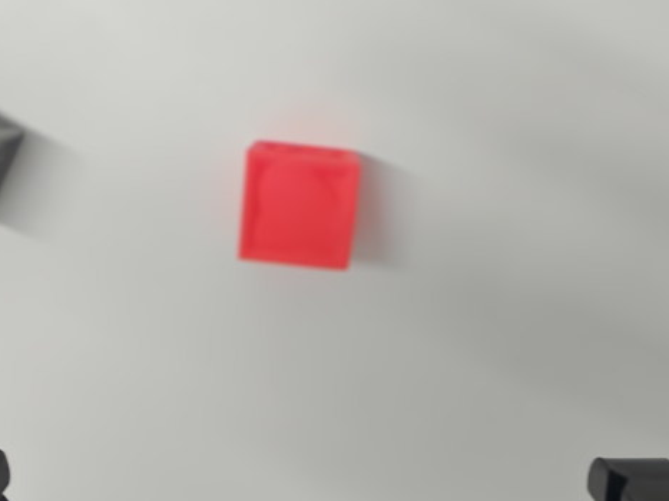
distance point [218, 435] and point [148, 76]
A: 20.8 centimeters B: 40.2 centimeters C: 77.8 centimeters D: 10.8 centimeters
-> A
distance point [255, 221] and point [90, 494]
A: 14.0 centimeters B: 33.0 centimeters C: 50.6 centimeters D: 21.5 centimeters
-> D
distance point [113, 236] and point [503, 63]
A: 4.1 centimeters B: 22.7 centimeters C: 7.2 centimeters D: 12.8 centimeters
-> B
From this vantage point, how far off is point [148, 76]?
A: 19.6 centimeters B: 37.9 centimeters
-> B
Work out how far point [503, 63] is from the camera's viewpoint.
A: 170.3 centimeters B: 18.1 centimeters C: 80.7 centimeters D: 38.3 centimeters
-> D
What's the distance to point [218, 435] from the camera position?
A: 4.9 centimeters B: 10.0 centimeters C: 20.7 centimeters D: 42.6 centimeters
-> D
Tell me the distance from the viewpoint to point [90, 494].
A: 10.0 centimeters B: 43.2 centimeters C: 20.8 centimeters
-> B
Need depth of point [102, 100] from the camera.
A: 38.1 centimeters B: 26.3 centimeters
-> A
